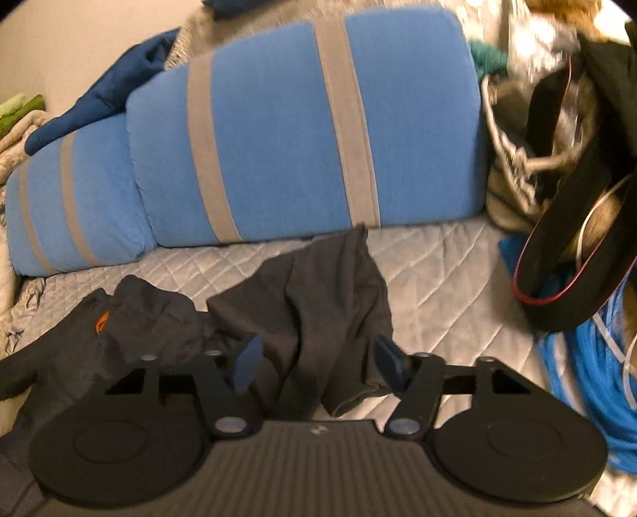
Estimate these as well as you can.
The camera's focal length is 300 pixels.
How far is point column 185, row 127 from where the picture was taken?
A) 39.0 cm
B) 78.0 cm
A
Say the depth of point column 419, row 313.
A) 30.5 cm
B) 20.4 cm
A
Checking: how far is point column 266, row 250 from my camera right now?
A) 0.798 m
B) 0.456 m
B
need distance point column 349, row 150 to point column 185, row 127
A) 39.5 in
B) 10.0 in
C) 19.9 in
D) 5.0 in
B
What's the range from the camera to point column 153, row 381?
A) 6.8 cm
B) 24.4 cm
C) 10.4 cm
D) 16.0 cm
A
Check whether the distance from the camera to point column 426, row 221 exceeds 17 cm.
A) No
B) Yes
B
